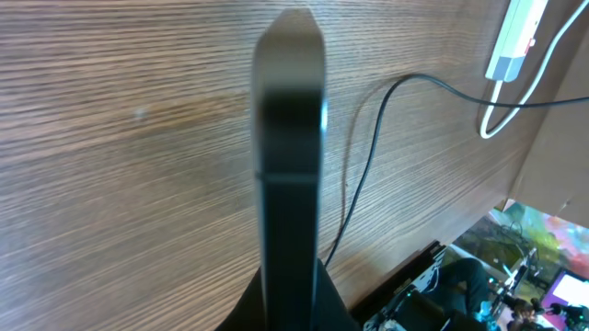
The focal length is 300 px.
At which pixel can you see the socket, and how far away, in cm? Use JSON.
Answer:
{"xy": [515, 41], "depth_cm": 36.7}

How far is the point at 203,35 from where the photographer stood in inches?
6.47

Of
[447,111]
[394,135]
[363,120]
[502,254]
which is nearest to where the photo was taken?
[363,120]

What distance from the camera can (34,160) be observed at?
141 mm

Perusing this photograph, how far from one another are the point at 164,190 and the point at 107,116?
0.184ft

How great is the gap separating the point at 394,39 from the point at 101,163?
243 mm

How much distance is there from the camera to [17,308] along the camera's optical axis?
6.40 inches

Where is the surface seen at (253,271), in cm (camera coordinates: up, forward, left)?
(-9.6, 27.3, 3.8)

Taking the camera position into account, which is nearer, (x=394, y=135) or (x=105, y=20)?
(x=105, y=20)

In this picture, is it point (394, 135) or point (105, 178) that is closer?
point (105, 178)

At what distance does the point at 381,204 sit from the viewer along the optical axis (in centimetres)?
37.1

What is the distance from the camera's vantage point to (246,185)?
0.742 feet

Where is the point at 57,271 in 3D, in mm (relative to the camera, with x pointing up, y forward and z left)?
(-60, 167, 135)

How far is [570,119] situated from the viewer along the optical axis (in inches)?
26.12

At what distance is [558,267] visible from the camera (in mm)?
1977

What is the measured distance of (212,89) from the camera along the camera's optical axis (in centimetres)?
18.0

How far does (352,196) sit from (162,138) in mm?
210

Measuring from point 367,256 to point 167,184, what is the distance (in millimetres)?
310
